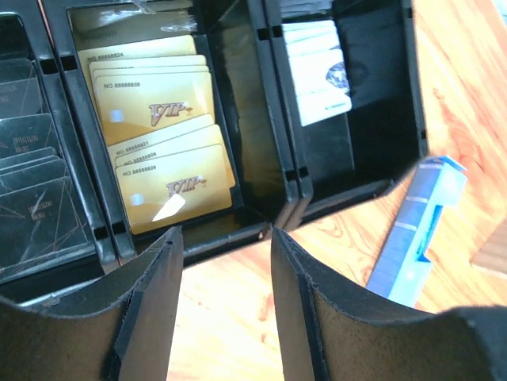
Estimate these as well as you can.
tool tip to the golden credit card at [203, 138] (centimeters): 14.0
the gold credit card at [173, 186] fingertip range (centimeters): 13.1
